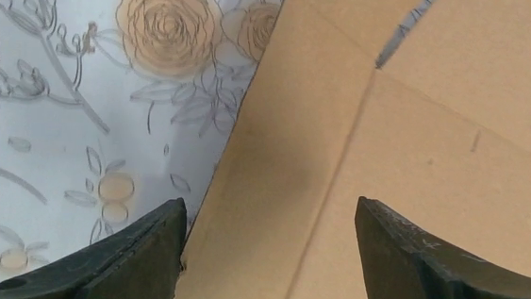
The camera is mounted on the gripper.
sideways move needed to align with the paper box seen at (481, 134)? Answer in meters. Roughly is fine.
right 0.11 meters
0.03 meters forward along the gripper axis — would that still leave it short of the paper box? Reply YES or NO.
YES
